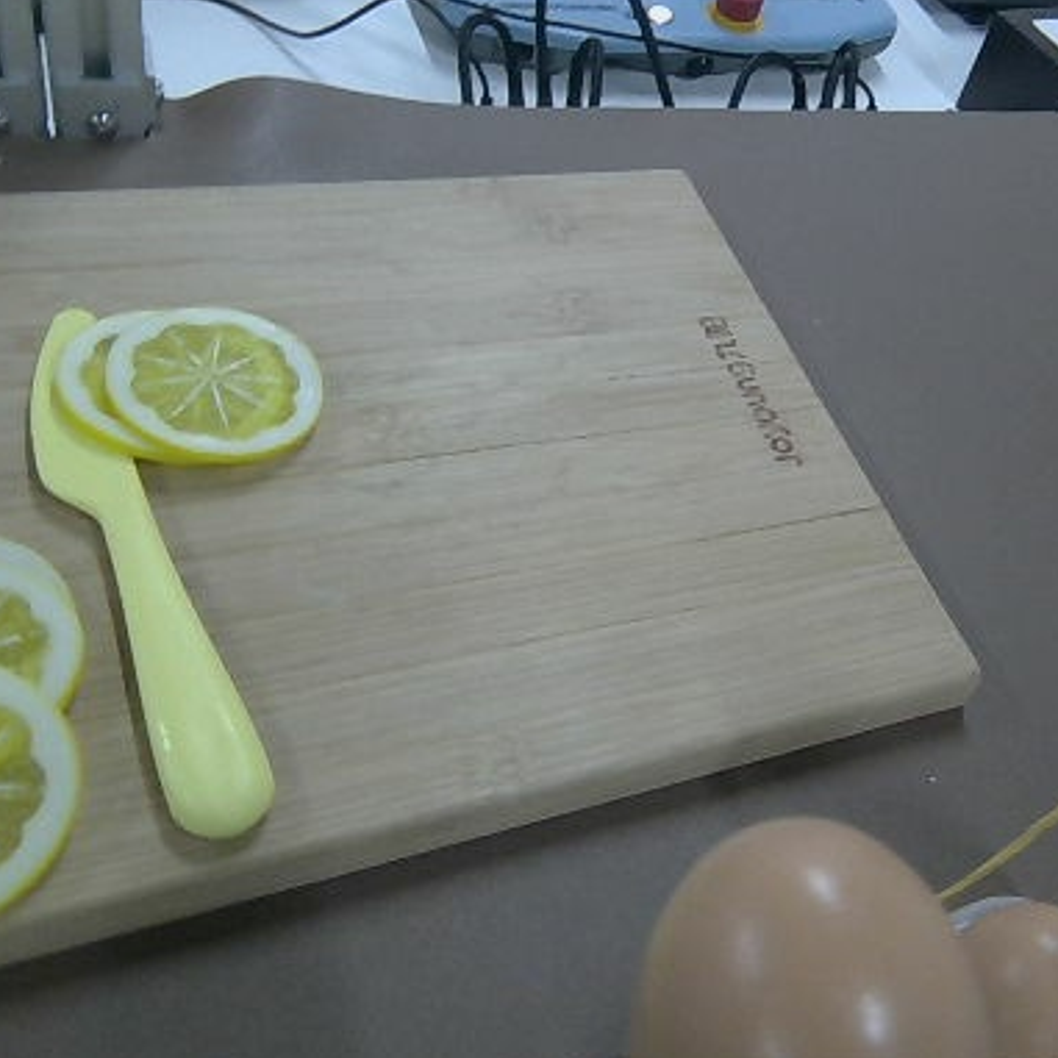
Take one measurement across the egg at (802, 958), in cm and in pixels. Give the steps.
Real size ~ 3.8 cm
Edges: (645, 958), (967, 958)
Size in the image = 967 - 645 = 322 px
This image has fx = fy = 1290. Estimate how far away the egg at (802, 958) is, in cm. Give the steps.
Depth = focal length * real size / size in the image = 1290 * 3.8 / 322 = 15.2 cm
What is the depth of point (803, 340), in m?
0.48
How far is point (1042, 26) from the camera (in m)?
0.80
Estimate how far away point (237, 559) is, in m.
0.33
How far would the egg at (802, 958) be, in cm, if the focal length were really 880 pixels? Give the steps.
Depth = focal length * real size / size in the image = 880 * 3.8 / 322 = 10.4 cm
